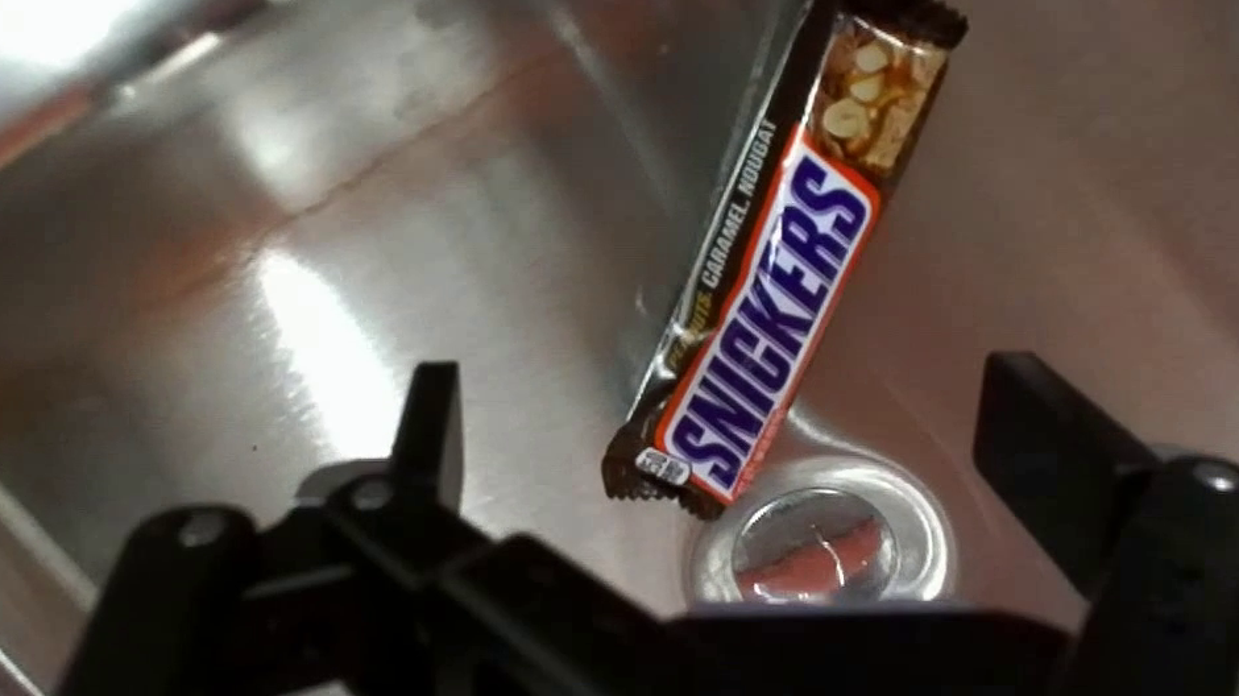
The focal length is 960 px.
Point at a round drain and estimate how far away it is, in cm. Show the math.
Pixel: (925, 559)
Edge pixels: (704, 527), (949, 527)
Span in the image = 949 − 704 = 245 px
Actual span ≈ 6.3 cm
Depth = focal length × actual span ÷ span in the image = 960 × 6.3 ÷ 245 = 24.7 cm
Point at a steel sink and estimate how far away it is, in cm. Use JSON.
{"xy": [477, 255], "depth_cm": 22.6}
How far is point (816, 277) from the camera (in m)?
0.202
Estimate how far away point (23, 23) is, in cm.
10.0
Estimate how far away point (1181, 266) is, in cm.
22.4
